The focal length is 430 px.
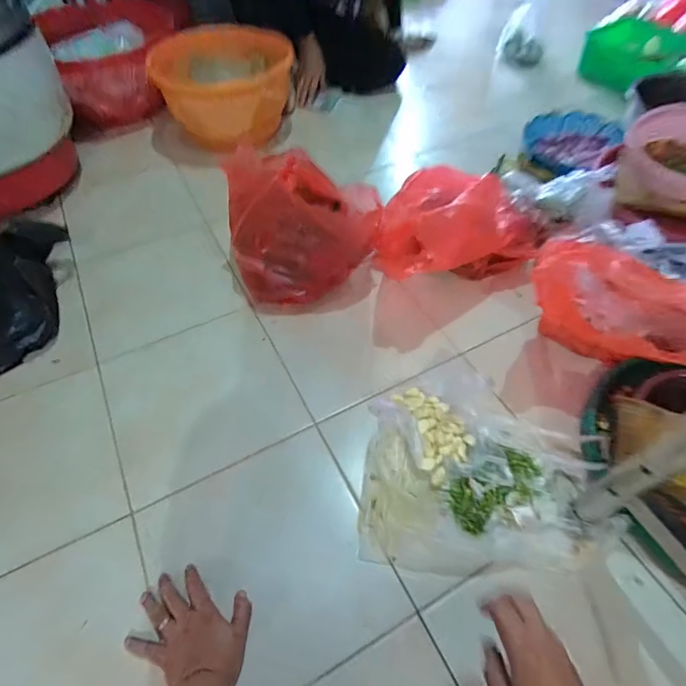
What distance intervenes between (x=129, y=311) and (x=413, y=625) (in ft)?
2.548

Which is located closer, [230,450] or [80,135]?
[230,450]

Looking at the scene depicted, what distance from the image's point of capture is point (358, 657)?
516 millimetres

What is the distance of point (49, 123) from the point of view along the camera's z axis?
0.953m

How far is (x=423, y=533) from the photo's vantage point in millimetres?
595

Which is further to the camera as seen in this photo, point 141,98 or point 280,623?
point 141,98

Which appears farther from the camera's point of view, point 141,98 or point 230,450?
point 141,98

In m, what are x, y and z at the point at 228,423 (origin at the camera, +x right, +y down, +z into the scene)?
(-0.218, 0.153, 0.811)

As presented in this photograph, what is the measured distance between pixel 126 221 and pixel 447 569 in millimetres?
1037

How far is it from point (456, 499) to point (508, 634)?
0.264 m

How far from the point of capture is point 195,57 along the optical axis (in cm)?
125.6

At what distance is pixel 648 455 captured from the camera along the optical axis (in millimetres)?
432

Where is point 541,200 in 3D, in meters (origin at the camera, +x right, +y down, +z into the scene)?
(0.425, -0.305, 0.909)

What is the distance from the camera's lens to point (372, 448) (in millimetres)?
672

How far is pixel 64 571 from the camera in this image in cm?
58.1

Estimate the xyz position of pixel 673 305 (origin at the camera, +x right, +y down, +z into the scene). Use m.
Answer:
(0.456, -0.052, 0.588)

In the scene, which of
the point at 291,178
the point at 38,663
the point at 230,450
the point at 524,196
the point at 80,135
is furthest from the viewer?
the point at 80,135

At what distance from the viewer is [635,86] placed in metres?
1.140

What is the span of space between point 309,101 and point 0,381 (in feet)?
3.668

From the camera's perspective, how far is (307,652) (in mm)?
584

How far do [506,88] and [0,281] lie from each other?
5.123 feet

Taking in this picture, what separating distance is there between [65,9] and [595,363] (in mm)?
1801

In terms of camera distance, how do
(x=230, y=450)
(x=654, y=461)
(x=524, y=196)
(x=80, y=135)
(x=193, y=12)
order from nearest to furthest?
(x=654, y=461) → (x=230, y=450) → (x=524, y=196) → (x=80, y=135) → (x=193, y=12)
